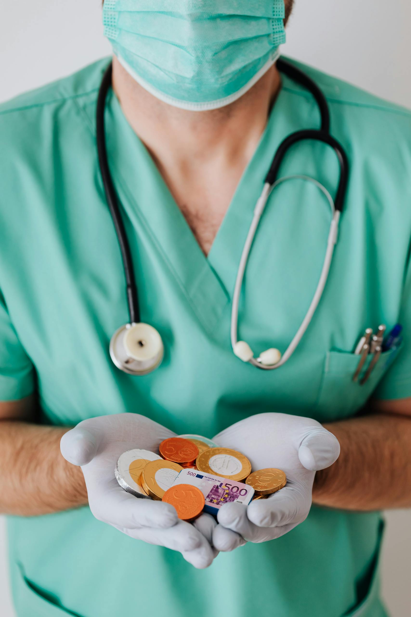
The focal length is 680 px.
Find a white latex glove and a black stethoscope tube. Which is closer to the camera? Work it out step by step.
White latex glove: at (123, 505), depth ≈ 44.0 cm
Black stethoscope tube: at (114, 201), depth ≈ 57.7 cm
Compare the depths: 44.0 < 57.7
Answer: white latex glove
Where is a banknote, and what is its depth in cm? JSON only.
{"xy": [216, 489], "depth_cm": 48.7}
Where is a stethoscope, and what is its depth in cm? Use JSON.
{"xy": [146, 338], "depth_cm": 55.7}
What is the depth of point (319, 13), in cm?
71.7
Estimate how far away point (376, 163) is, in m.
0.61
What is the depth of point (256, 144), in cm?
62.2
